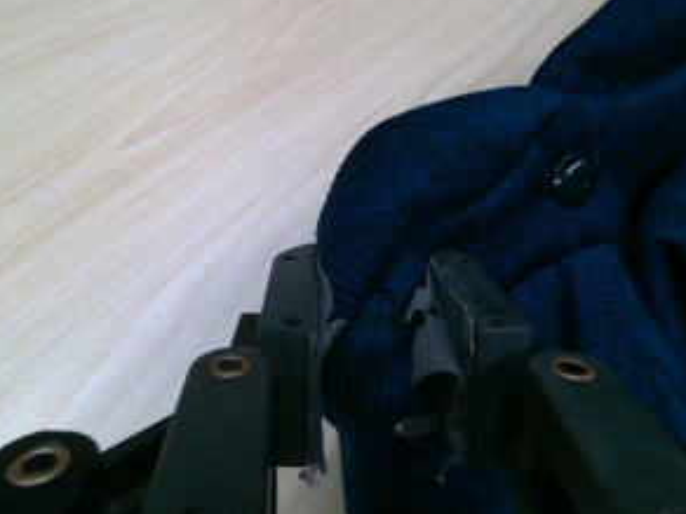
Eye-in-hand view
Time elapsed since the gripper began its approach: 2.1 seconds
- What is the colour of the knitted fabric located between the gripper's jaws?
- The knitted fabric is dark blue.
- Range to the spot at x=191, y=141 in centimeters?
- approx. 21 cm
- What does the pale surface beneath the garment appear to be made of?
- Wood or a wood-effect laminate
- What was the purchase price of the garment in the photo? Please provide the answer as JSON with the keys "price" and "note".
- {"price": null, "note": "The purchase price of the garment cannot be determined from the photo."}
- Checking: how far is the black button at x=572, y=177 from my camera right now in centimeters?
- approx. 10 cm
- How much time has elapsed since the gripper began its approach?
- The elapsed time since the gripper began its approach is 2.1 seconds.
